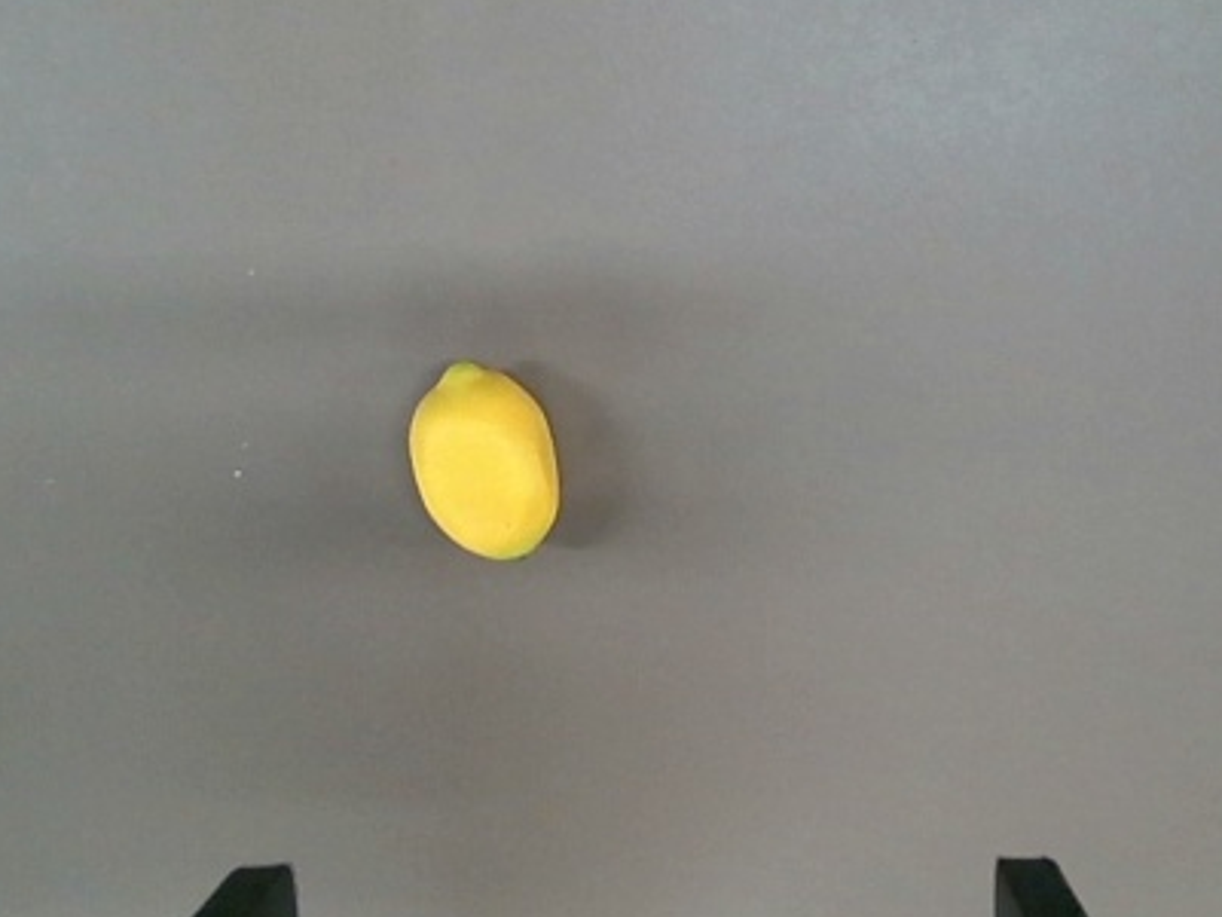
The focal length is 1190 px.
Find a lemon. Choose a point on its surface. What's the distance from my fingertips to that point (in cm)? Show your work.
Where the fingertips would meet: at (647, 881), depth ≈ 16.4 cm
Lemon: at (484, 444), depth ≈ 51.2 cm
Forward = object depth - fingertip depth = 51.2 - 16.4 = 34.8 cm
Right of the fingertips ≈ -9.4 cm
Down from the fingertips ≈ -6.2 cm
Straight-line distance = sqrt(forward^2 + right^2 + down^2) = sqrt(34.8^2 + (-9.4)^2 + (-6.2)^2) = 36.6 cm
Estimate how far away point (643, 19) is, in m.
0.517
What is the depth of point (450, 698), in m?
0.599
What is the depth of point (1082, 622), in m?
0.579
